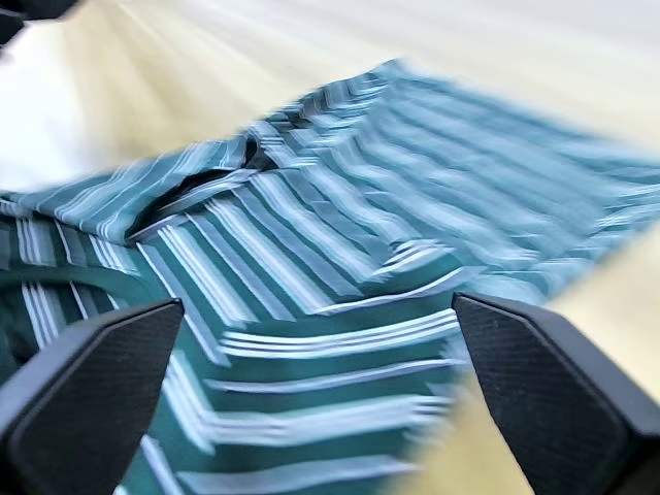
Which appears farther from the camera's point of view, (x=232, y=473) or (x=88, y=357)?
(x=232, y=473)

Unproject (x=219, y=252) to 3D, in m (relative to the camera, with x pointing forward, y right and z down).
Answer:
(0.209, -0.073, -0.009)

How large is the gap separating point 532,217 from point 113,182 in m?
0.305

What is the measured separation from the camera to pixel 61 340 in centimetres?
6.5

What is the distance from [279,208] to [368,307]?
4.01 inches

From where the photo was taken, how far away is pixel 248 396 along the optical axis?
0.523ft

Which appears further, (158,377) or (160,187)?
(160,187)

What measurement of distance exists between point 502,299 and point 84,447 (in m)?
0.098

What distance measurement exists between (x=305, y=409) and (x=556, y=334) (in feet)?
0.400

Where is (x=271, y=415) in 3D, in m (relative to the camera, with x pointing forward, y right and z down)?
(0.154, -0.028, 0.074)

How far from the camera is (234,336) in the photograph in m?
0.176

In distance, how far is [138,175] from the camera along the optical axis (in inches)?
9.81

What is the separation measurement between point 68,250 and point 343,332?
19.2 centimetres

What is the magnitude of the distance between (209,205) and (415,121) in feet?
0.642

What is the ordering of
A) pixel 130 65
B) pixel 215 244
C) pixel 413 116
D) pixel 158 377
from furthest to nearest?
pixel 130 65 → pixel 413 116 → pixel 215 244 → pixel 158 377

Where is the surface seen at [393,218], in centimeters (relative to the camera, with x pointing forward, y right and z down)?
(21.4, 4.4, -3.3)

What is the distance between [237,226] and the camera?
0.221 meters

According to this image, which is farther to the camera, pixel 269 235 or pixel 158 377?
pixel 269 235

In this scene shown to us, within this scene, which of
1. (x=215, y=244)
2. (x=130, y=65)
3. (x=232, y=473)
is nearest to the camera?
(x=232, y=473)

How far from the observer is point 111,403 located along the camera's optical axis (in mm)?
68

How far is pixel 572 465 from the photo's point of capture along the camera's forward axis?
0.056 metres

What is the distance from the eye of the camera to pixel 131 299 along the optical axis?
18.9 centimetres

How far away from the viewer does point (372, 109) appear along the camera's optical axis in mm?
298
